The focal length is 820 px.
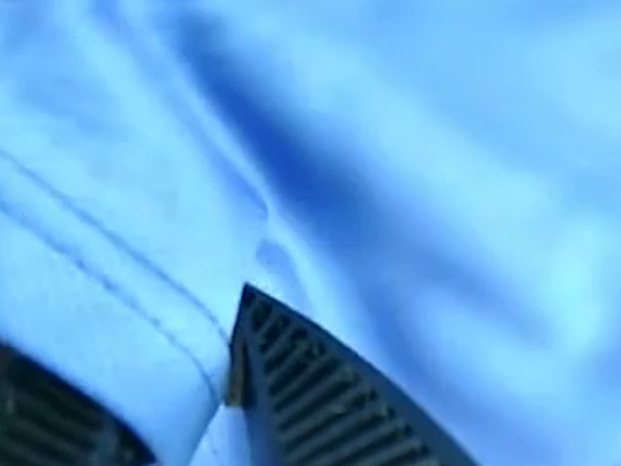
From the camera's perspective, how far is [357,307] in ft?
0.492

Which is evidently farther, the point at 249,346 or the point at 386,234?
the point at 386,234

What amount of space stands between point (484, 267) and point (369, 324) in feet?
0.075

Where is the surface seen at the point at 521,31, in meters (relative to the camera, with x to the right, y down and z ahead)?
(0.037, -0.035, 0.145)

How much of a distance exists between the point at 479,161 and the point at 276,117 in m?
0.038

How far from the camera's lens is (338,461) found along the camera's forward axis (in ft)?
0.296

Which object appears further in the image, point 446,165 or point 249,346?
point 446,165

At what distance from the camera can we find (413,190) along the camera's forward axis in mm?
142

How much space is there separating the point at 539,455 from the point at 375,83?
0.078 m

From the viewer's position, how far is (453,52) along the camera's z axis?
142 mm

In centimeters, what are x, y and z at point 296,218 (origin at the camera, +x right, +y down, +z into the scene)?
(-0.2, -0.3, 14.3)

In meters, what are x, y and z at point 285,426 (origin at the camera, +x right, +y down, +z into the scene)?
(-0.003, 0.022, 0.095)

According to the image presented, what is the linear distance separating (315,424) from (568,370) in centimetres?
8.0

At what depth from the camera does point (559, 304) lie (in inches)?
6.11

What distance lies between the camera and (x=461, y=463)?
9.0 cm

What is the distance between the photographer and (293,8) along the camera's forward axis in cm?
13.1

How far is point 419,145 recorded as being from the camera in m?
0.141

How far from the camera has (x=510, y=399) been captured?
157 millimetres

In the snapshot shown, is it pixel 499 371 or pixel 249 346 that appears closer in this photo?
pixel 249 346
